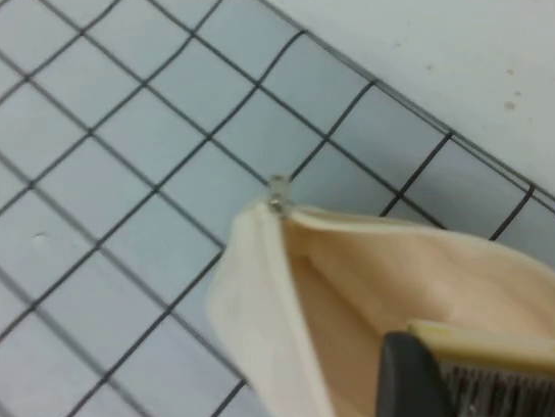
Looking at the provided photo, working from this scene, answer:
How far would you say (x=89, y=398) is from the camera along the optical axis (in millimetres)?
289

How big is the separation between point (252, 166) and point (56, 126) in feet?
0.369

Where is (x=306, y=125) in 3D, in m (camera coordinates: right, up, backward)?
(0.016, 0.047, -0.347)

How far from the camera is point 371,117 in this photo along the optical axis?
0.348 m

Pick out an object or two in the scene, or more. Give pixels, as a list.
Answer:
- eraser (504, 379)

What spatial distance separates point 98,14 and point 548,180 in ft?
0.878

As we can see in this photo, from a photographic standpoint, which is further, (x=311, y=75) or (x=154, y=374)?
(x=311, y=75)

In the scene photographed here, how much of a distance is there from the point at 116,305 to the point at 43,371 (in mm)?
45

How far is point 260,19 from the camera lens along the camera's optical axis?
36.9cm

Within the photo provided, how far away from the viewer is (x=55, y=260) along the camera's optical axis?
0.312 m

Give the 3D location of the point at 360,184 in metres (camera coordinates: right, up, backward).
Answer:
(0.045, 0.013, -0.337)

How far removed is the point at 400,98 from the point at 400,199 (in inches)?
2.19

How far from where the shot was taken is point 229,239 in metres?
0.323

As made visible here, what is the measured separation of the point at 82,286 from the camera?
30.8 centimetres

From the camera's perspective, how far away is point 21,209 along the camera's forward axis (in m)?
0.320

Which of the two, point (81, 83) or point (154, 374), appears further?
point (81, 83)

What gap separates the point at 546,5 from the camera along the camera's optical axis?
230 mm
